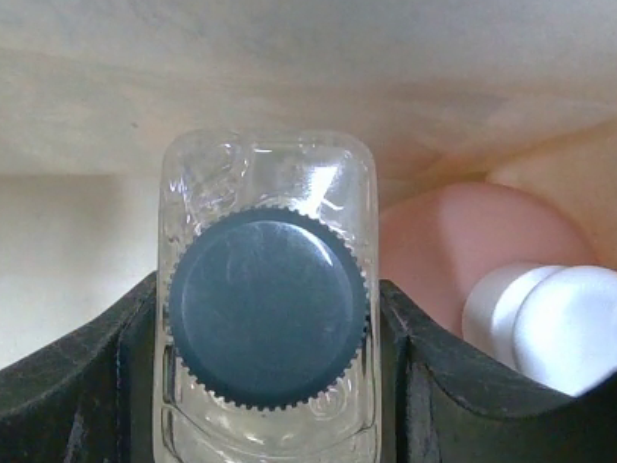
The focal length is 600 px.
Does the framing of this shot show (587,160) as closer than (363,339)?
No

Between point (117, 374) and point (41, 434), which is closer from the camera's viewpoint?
point (41, 434)

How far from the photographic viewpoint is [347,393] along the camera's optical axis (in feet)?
0.369

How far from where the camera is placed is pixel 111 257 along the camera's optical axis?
278 mm

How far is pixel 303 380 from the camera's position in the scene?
0.101m

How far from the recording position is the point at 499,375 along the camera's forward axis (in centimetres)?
8.5

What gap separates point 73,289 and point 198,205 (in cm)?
18.4

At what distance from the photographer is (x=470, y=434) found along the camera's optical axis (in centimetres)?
7.3

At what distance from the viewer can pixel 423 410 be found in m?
0.098

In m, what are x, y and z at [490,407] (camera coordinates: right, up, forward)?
(0.021, -0.021, 0.071)

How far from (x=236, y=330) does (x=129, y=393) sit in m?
0.020

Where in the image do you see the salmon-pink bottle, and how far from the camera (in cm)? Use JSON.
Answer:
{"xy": [465, 254], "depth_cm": 15.3}

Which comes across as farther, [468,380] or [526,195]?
[526,195]

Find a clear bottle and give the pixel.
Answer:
(260, 175)

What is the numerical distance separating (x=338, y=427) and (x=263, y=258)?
0.037m

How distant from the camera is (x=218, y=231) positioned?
0.342 ft

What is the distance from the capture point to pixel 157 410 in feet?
0.376

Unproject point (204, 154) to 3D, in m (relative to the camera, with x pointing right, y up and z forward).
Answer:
(-0.021, 0.016, 0.122)

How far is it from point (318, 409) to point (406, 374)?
0.018 meters
